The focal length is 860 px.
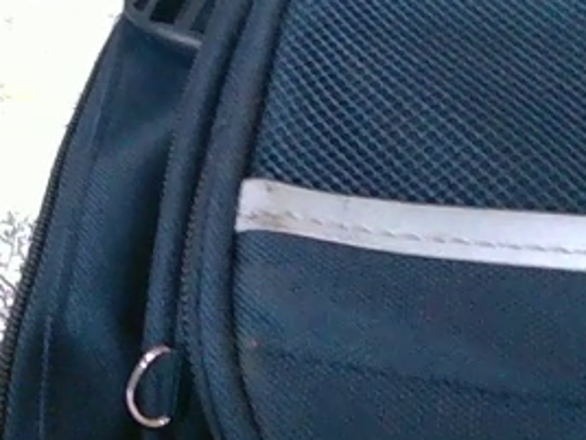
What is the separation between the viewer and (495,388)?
117 mm

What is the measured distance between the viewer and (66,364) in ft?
0.433

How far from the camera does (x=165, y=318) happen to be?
13.9 centimetres

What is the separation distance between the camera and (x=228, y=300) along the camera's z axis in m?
0.130

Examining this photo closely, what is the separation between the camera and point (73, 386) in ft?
0.432
